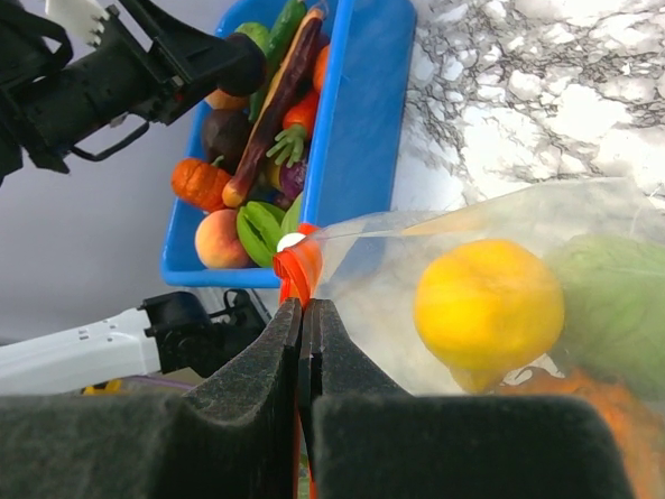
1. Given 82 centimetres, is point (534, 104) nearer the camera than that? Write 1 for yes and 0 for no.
1
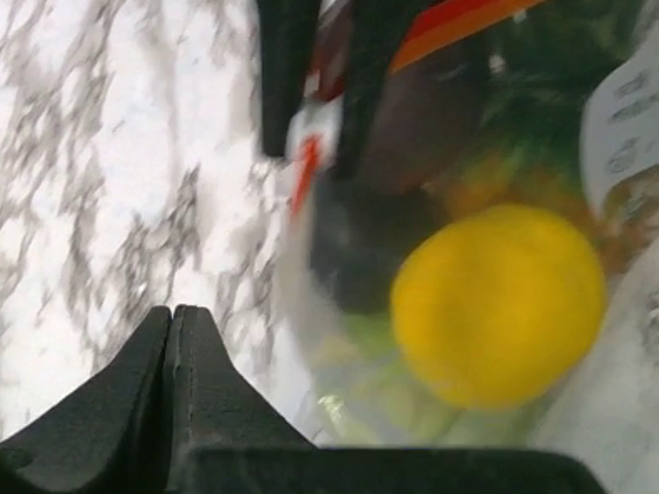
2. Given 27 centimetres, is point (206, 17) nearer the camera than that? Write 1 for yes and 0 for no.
0
